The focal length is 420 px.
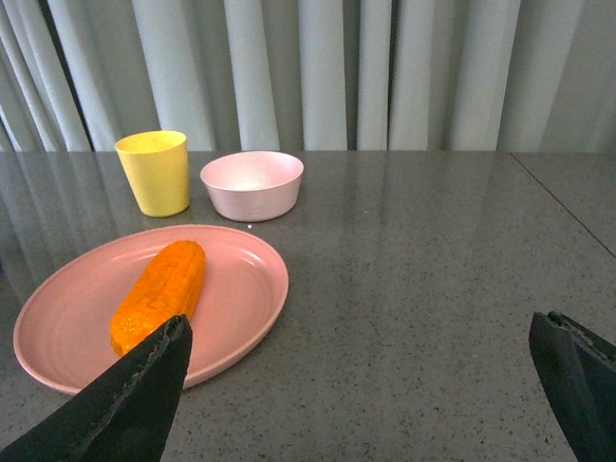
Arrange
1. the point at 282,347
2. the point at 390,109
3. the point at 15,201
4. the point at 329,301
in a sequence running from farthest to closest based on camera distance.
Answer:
the point at 390,109
the point at 15,201
the point at 329,301
the point at 282,347

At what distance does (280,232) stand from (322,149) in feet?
0.911

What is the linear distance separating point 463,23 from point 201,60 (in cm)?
39.7

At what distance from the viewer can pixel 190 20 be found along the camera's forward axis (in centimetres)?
60.7

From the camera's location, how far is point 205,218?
19.58 inches

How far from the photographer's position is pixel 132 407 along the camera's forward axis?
7.3cm

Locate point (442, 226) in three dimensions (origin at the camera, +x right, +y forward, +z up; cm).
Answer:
(15.1, 47.0, 0.5)

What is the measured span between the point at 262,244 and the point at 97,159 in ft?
1.406

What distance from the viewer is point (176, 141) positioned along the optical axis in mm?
503

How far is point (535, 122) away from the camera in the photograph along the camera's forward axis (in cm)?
67.0

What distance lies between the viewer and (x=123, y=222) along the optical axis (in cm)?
49.5

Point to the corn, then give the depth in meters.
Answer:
(162, 293), 0.297 meters

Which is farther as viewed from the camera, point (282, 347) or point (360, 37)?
point (360, 37)

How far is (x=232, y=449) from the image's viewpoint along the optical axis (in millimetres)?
245

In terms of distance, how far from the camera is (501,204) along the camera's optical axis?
20.36 inches

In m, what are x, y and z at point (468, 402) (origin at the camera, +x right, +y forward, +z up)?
(0.104, 0.270, -0.111)

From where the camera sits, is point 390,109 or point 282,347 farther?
point 390,109

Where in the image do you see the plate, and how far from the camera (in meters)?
[239, 278], 0.379 meters

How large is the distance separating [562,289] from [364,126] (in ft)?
1.339
